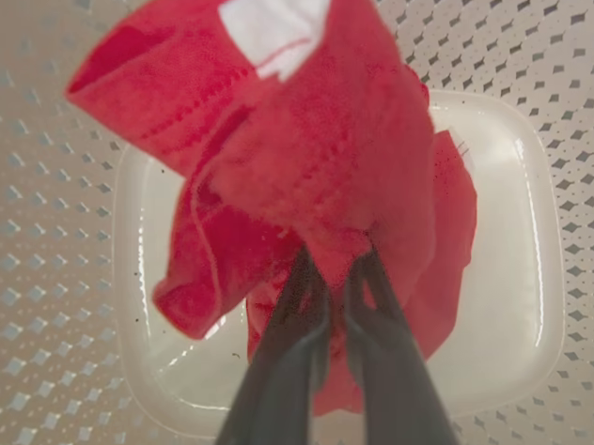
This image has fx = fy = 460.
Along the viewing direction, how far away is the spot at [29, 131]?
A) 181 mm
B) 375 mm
A
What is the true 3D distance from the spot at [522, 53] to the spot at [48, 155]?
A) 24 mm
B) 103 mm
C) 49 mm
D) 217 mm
D
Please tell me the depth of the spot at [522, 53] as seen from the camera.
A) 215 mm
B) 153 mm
A
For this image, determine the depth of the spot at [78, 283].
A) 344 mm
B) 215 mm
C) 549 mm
B
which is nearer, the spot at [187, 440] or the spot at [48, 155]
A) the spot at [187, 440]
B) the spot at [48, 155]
B
